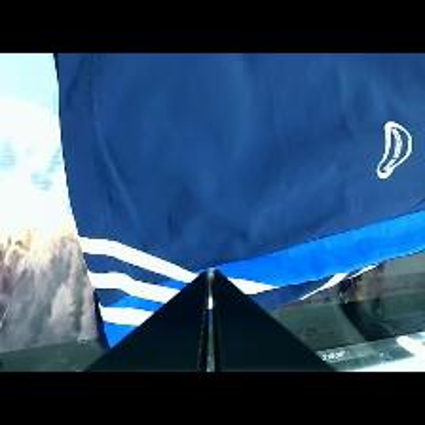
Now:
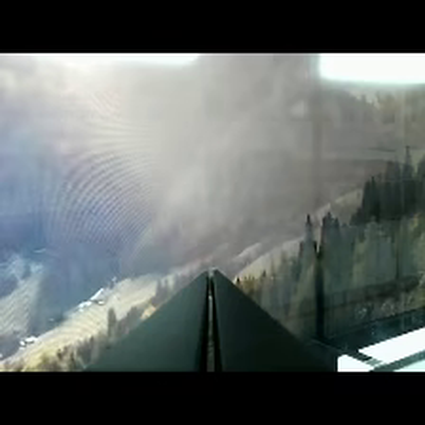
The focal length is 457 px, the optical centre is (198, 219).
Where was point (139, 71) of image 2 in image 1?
out of view
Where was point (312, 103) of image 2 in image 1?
out of view
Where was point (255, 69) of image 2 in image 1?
out of view
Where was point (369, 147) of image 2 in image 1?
out of view
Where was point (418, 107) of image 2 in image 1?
out of view
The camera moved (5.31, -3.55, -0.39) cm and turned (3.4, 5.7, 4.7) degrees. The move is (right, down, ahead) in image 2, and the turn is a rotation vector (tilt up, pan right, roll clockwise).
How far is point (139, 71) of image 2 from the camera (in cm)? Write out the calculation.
In image 1: out of view, so can't triangulate
Depth by eye ~ 33.3 cm
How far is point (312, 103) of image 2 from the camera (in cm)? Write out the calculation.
In image 1: out of view, so can't triangulate
Depth by eye ~ 41.3 cm
